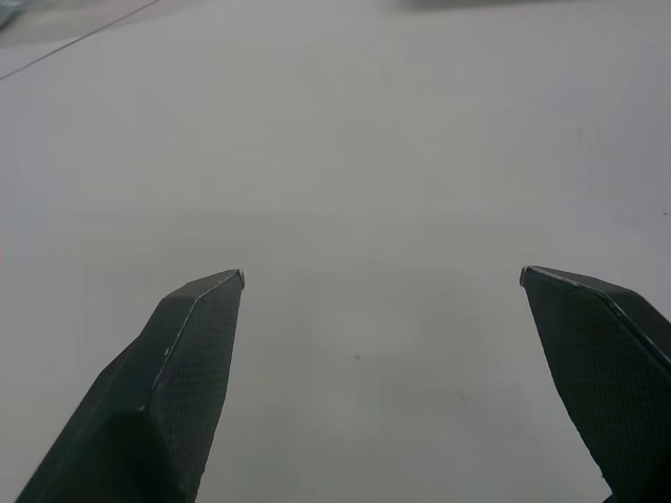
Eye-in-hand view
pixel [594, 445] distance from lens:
2.9 inches.
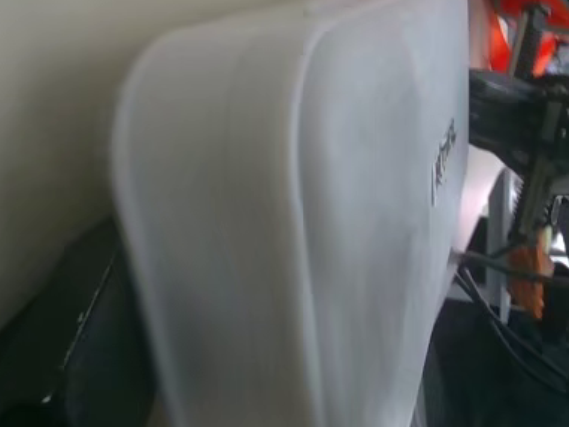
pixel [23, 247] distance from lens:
2.8 inches.
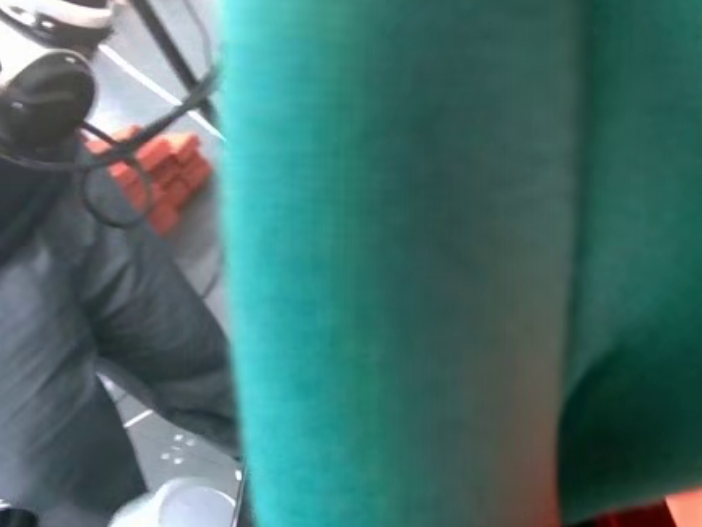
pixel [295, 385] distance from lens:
2.2 inches.
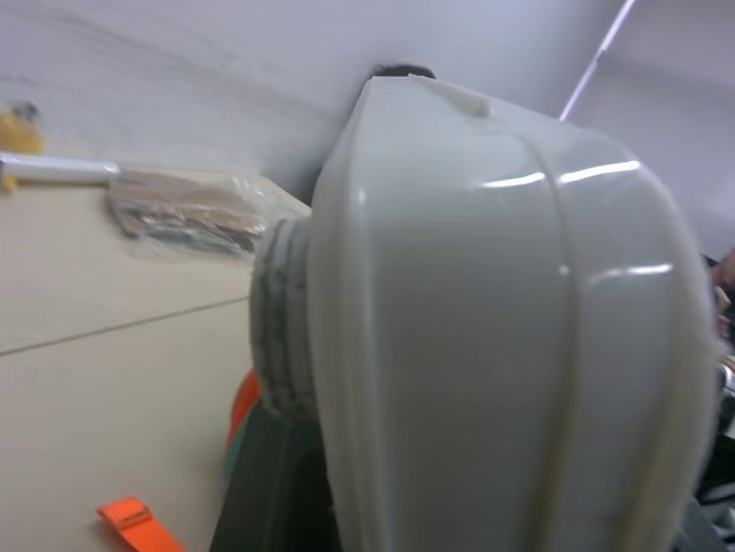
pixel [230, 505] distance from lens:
2.5 inches.
